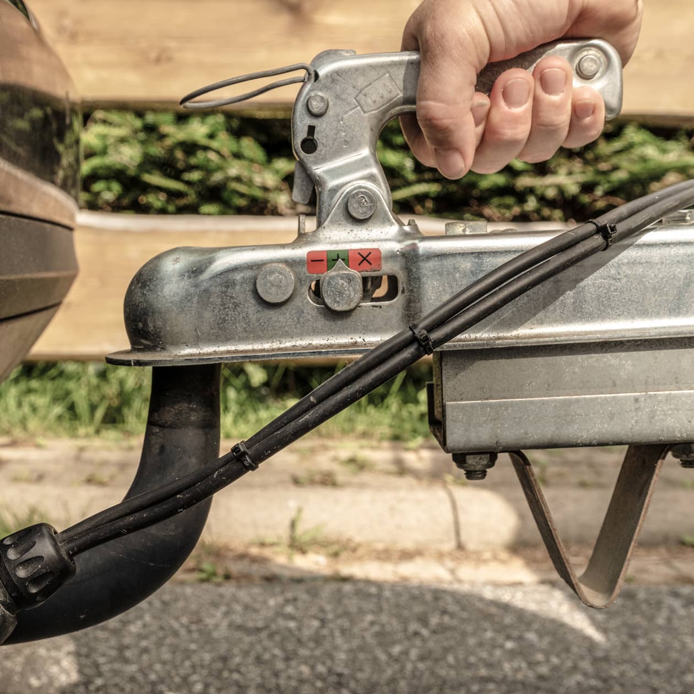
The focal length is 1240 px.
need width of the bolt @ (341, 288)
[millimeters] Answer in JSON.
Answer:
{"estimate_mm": 19}
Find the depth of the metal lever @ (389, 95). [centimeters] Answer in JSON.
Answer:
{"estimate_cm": 57.1}
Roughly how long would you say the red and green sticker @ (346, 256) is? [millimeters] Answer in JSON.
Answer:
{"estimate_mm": 32}
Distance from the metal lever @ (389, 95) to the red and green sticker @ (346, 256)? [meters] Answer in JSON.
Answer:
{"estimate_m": 0.083}
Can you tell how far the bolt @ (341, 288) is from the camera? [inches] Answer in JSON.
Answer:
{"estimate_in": 21.1}
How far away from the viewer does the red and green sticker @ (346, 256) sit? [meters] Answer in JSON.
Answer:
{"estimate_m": 0.544}
